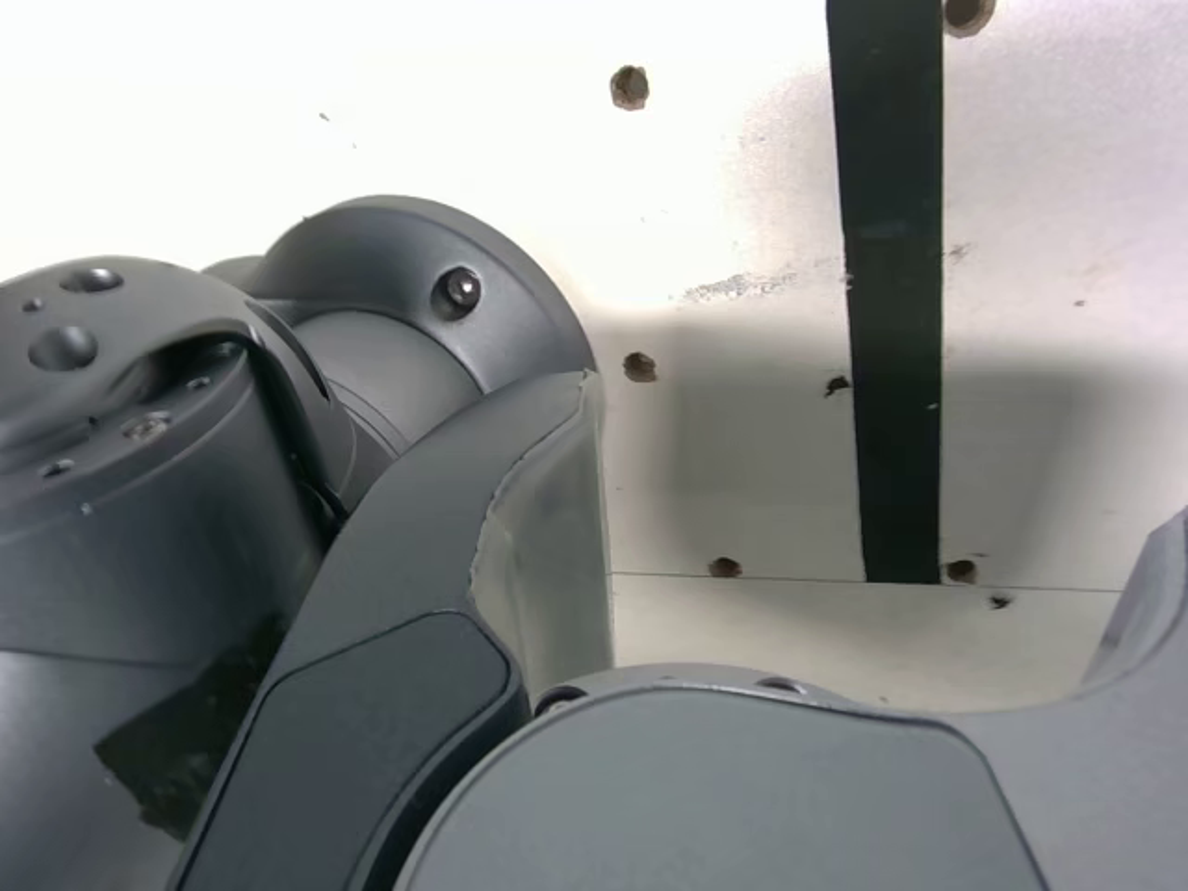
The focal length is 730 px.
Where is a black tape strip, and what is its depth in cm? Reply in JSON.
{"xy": [884, 45], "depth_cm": 13.7}
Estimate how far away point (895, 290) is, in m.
0.16
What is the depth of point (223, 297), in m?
0.12
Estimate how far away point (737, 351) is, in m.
0.18
